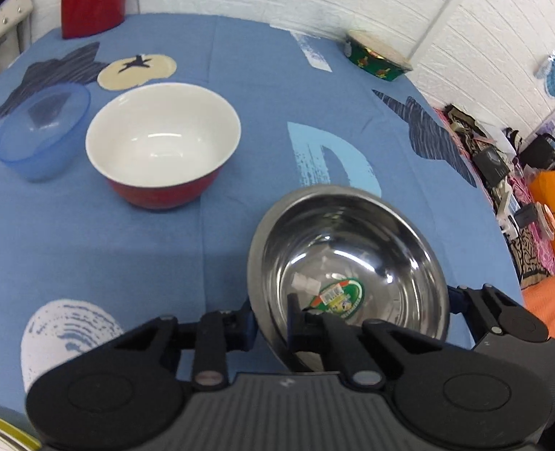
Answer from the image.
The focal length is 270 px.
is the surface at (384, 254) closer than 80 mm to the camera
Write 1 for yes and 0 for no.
0
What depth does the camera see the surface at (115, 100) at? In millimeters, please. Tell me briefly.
The surface at (115, 100) sits 159 mm from the camera.
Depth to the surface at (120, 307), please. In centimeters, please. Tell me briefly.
The surface at (120, 307) is at a depth of 14.6 cm.
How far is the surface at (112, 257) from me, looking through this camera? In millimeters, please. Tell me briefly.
The depth of the surface at (112, 257) is 160 mm.
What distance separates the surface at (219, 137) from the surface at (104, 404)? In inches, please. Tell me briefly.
The distance separating the surface at (219, 137) and the surface at (104, 404) is roughly 7.1 in.
